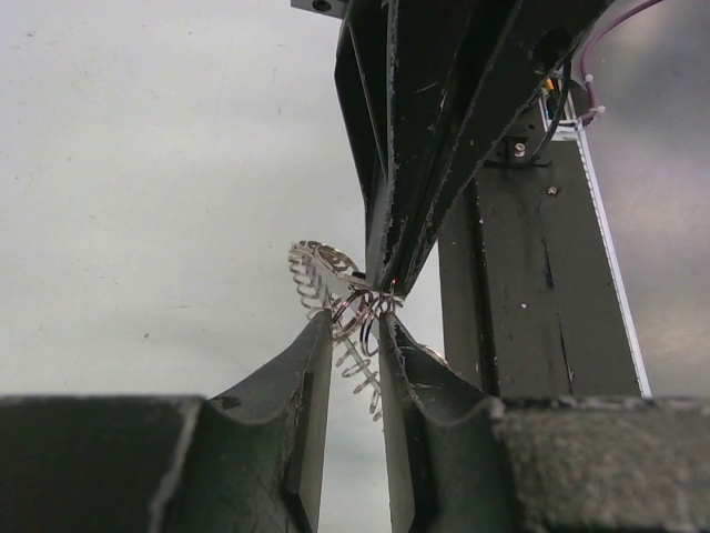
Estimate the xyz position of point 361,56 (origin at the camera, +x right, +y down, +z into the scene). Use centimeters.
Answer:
(0.1, -5.9, 11.9)

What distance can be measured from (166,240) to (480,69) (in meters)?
0.361

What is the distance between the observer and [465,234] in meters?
0.417

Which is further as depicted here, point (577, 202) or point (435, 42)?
point (577, 202)

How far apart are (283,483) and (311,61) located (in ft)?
1.689

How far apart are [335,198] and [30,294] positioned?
0.914 ft

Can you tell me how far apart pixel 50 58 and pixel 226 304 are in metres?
0.373

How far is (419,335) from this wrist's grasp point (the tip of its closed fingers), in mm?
228

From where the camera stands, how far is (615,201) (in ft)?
1.413

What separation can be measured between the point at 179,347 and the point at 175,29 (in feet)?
1.284

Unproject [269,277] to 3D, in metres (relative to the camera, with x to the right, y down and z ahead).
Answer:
(-0.079, 0.006, 0.383)

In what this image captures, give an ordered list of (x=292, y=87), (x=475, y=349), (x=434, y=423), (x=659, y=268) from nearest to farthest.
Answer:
1. (x=434, y=423)
2. (x=475, y=349)
3. (x=659, y=268)
4. (x=292, y=87)

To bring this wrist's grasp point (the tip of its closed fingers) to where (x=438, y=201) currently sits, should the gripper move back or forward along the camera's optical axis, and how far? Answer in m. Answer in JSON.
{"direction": "back", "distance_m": 0.034}

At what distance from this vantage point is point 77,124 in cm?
44.5

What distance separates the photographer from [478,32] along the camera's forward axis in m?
0.093

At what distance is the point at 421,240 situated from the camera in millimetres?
123

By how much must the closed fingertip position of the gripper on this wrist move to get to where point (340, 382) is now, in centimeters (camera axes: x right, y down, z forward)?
(-1.3, 7.2, 19.6)

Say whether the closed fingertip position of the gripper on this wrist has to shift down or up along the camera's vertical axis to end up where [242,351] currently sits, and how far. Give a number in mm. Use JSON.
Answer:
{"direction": "down", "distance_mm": 49}

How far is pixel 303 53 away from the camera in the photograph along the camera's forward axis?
50.6 cm

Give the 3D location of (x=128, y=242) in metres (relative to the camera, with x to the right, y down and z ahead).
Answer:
(-0.209, -0.025, 0.391)

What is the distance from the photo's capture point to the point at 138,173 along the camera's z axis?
0.423 meters

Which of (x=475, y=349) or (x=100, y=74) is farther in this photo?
(x=100, y=74)

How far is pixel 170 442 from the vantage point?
36 mm

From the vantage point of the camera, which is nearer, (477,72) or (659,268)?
(477,72)

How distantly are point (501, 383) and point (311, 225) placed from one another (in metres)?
0.216

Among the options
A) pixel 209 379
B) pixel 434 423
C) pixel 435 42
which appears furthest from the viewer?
pixel 209 379

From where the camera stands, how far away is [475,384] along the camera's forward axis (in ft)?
1.158
